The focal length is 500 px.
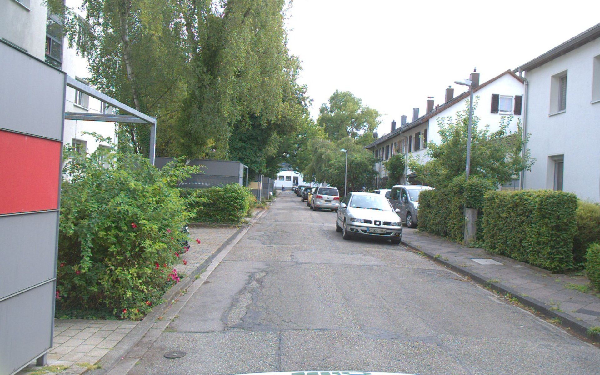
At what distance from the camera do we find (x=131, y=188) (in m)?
6.19

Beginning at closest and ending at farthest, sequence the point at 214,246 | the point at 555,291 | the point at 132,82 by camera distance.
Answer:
the point at 555,291, the point at 214,246, the point at 132,82

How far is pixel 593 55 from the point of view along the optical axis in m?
15.1

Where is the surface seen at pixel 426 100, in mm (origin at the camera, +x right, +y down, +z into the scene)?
(11286, -7419, 46916)

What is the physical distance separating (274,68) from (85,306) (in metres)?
14.3

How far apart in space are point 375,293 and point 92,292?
386 centimetres

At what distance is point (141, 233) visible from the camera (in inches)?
231

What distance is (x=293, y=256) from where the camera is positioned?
36.1ft

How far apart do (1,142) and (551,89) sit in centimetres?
1800

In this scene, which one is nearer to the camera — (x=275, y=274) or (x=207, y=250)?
(x=275, y=274)

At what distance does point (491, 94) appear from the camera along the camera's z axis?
109 feet

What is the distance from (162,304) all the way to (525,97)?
1729cm

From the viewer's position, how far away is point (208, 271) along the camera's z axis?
895 cm

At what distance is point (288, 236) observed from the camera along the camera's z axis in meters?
15.1

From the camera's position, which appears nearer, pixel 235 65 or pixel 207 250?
pixel 207 250

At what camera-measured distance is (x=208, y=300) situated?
676 centimetres

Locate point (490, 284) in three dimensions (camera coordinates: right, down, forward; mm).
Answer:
(3254, 1672, 8834)

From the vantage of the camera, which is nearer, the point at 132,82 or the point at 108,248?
the point at 108,248

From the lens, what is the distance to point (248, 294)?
719cm

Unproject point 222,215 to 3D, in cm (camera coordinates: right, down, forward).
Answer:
(-296, 106, 1819)

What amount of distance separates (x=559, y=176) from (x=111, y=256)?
16.0 m

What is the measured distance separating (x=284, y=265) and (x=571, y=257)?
218 inches

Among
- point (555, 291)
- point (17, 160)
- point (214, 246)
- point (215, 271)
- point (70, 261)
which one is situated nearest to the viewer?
point (17, 160)
